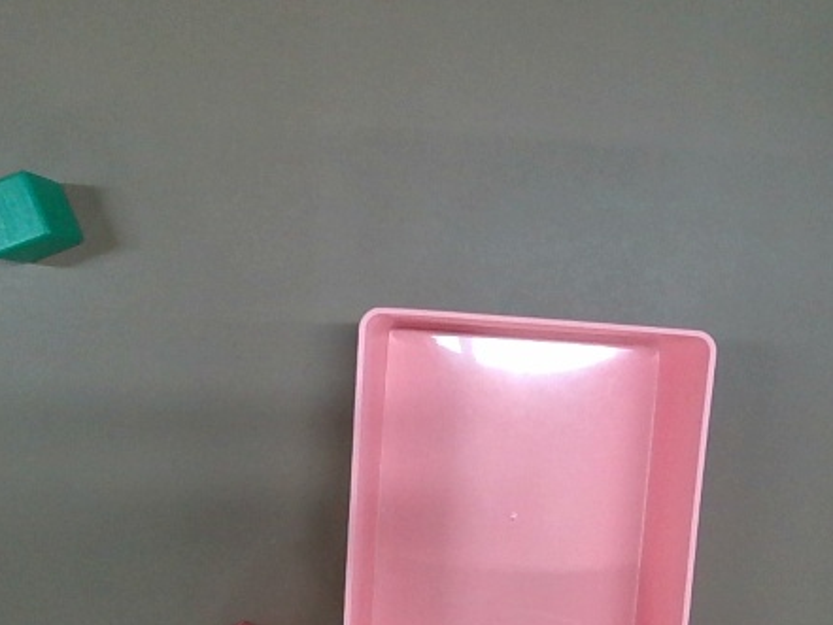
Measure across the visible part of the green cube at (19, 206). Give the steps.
Real size ≈ 6.2 cm
Edges: (7, 175), (39, 258)
Size in the image = √((39 - 7)² + (258 - 175)²) = 89 px
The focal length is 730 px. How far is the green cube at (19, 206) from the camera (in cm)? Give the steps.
Depth = focal length × real size / size in the image = 730 × 6.2 / 89 = 50.9 cm
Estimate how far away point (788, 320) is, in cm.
58.7
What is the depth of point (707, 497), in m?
0.599
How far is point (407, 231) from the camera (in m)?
0.573
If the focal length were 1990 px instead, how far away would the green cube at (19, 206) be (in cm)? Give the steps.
Depth = focal length × real size / size in the image = 1990 × 6.2 / 89 = 138.6 cm
